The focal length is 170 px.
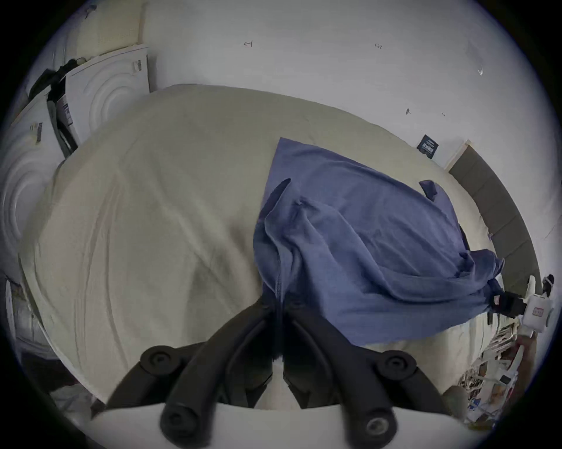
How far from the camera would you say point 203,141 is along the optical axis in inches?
11.18

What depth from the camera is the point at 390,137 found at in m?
0.668

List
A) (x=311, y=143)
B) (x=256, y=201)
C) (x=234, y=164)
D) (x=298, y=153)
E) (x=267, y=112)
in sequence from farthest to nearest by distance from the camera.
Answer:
(x=267, y=112) → (x=311, y=143) → (x=298, y=153) → (x=234, y=164) → (x=256, y=201)

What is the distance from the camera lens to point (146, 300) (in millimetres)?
126

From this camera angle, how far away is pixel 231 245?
7.18 inches

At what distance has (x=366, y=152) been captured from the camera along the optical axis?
41.9 centimetres

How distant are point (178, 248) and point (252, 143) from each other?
0.807ft

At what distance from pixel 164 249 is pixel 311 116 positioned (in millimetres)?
596

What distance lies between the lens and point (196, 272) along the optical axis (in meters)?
0.157

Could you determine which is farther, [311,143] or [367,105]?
[367,105]

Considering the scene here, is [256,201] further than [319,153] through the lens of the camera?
No

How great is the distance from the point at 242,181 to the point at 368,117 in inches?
38.21

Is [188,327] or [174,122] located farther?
[174,122]

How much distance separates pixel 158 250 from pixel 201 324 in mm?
98

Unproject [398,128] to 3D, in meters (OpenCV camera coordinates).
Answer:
(0.749, -0.617, 0.769)

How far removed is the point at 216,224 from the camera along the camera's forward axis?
0.192 metres

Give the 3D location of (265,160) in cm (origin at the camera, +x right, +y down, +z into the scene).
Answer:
(-2.9, -11.6, 28.1)

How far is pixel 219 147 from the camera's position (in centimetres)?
28.1

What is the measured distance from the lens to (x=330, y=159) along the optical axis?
0.307 meters

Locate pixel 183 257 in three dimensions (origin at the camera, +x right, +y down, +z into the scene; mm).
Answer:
(-108, 36, 161)

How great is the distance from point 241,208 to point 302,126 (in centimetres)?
35.0

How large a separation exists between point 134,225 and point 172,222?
60 mm

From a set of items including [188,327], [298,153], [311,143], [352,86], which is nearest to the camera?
[188,327]
